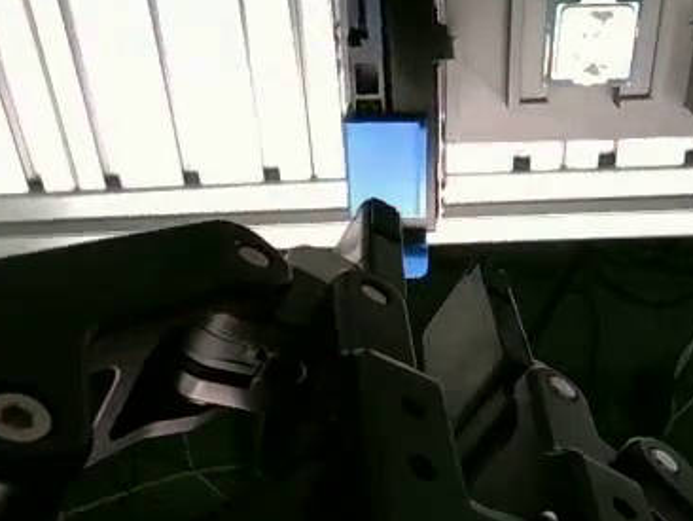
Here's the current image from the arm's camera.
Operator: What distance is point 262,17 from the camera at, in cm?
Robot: About 33.5 cm
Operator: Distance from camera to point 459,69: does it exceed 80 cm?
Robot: Nope
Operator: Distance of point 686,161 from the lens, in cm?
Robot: About 35.2 cm
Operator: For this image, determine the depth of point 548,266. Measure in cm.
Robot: About 129.4 cm
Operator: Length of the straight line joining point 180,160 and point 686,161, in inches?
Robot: About 9.5 in
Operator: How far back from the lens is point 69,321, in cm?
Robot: About 8.3 cm
